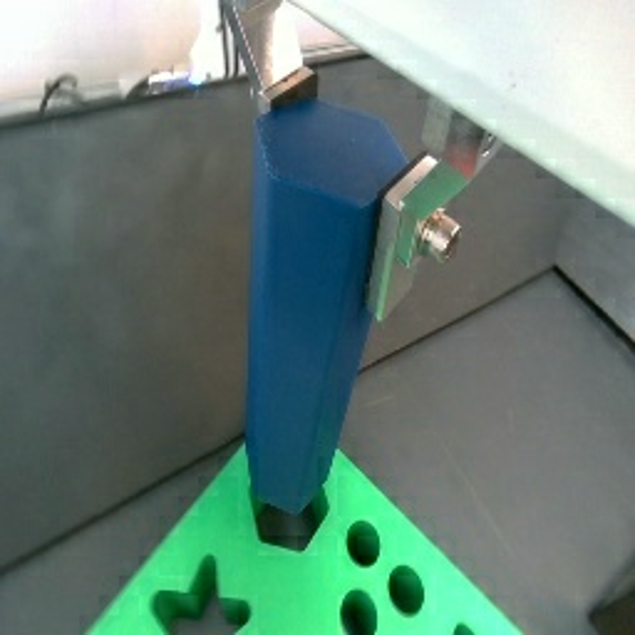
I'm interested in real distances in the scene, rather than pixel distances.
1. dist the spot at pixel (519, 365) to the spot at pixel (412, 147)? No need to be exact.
Approximately 20 centimeters.
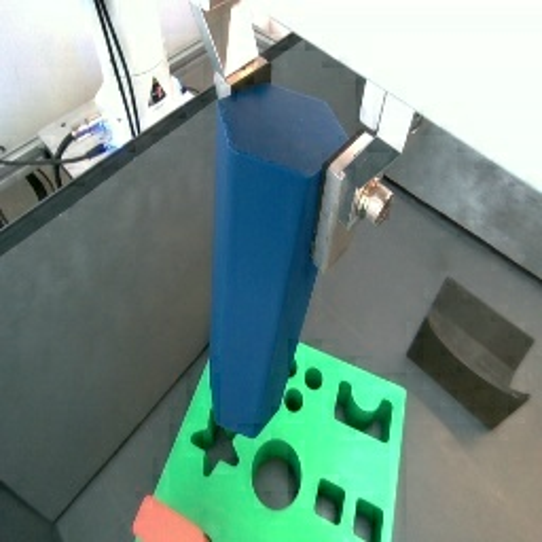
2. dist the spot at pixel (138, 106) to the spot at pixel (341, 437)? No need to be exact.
Approximately 50 centimeters.
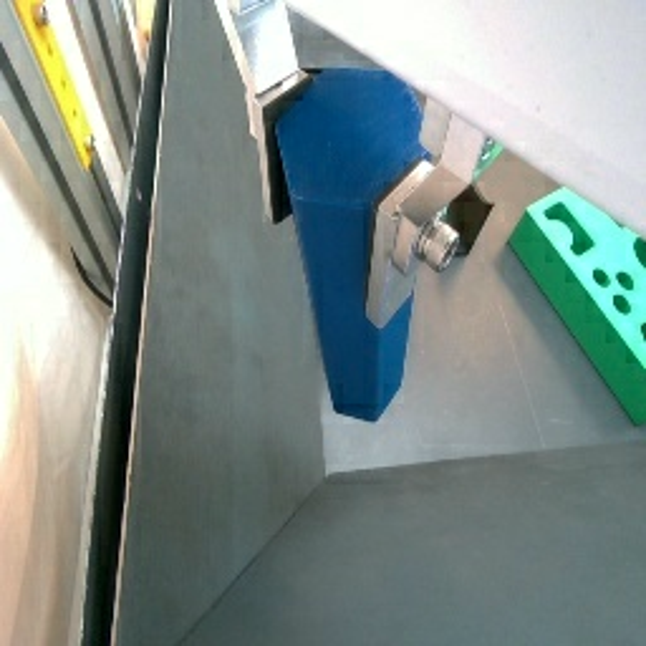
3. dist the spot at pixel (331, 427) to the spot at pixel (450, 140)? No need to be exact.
Approximately 34 centimeters.
